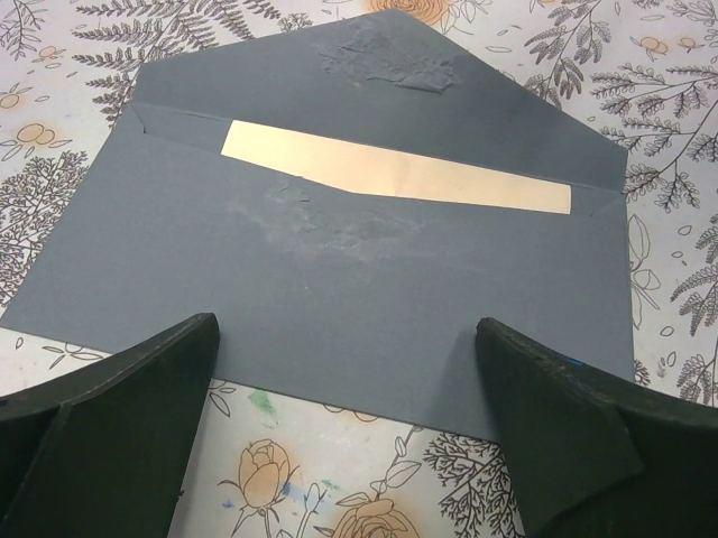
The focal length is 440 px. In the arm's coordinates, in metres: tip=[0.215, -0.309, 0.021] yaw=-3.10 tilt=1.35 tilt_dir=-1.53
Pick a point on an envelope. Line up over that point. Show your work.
Envelope: pixel (348, 290)
Spot straight below the gripper: (345, 331)
Gap right in the picture ≈ 0.001 m
Gap up in the picture ≈ 0.015 m
Picture right, in the arm's axes = (cos(yaw), sin(yaw)) = (cos(-3.10), sin(-3.10)) = (-0.999, -0.042)
Picture up, in the arm's axes = (-sin(yaw), cos(yaw)) = (0.042, -0.999)
Move = gap right * picture right + gap up * picture up = 0.001 * (-0.999, -0.042) + 0.015 * (0.042, -0.999) = (0.000, -0.015) m
Goal = tip + move = (0.215, -0.309) + (0.000, -0.015) = (0.215, -0.324) m
Distance to move = sqrt(0.000^2 + (-0.015)^2) = 0.015 m
Lined up already (within 0.02 m)? 0.015 < 0.02, so yes
